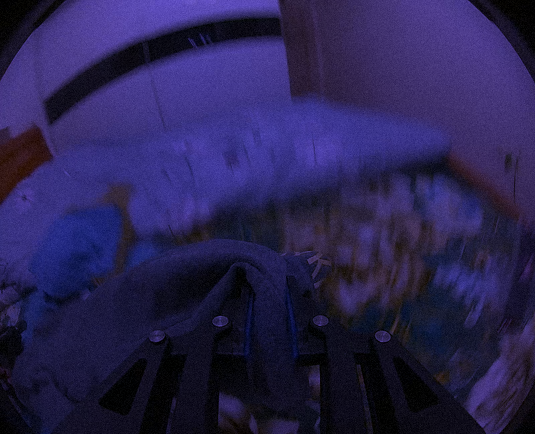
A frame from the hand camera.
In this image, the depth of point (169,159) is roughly 0.64 m.
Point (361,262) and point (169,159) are 0.67 m apart.
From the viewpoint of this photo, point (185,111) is 1.27 m away.
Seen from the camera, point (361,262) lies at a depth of 0.27 m.
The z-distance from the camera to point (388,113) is 1.57 m.
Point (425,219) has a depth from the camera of 0.31 m.
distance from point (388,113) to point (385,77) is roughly 0.39 m
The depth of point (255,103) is 1.37 m.
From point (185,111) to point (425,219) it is 1.58 m.
